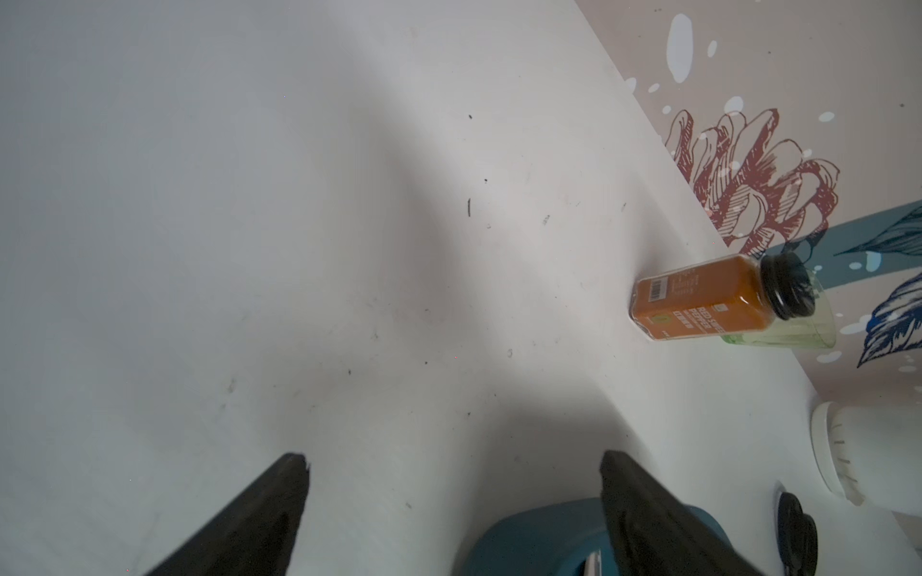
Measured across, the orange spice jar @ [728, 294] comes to 0.05 metres.
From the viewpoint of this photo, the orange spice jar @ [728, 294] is 0.23 metres away.
